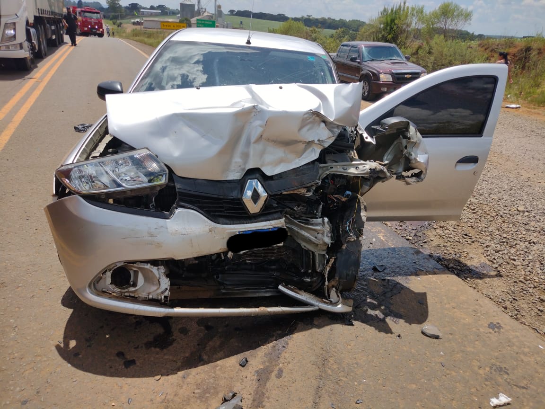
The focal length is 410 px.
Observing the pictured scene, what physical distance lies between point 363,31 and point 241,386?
109 ft

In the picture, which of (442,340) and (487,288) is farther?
(487,288)

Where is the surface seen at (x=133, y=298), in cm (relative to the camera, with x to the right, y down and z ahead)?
(-81, 55, 237)

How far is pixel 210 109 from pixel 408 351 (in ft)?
6.88

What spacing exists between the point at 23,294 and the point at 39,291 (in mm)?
104

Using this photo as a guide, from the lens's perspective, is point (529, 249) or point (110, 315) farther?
point (529, 249)

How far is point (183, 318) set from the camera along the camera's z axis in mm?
2871

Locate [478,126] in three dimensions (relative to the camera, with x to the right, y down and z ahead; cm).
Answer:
(195, -74, 385)

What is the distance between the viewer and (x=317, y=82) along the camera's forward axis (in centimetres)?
394

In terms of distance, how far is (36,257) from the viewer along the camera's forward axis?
3.37 metres

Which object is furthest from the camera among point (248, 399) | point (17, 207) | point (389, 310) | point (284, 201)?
point (17, 207)

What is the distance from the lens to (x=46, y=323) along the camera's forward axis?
2.68 metres

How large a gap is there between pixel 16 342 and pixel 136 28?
71504 millimetres

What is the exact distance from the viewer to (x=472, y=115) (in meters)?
3.84

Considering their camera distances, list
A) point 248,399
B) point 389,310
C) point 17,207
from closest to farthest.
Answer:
point 248,399, point 389,310, point 17,207

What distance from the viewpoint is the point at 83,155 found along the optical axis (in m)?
2.53

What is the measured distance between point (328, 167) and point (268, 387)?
1435 millimetres

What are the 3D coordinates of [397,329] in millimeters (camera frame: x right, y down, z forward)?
(928, 928, 3020)

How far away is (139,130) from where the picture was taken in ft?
8.04

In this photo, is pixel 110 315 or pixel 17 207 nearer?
pixel 110 315

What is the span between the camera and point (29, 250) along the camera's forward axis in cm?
345

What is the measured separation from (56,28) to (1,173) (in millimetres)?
20367

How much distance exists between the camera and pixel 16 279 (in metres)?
3.06
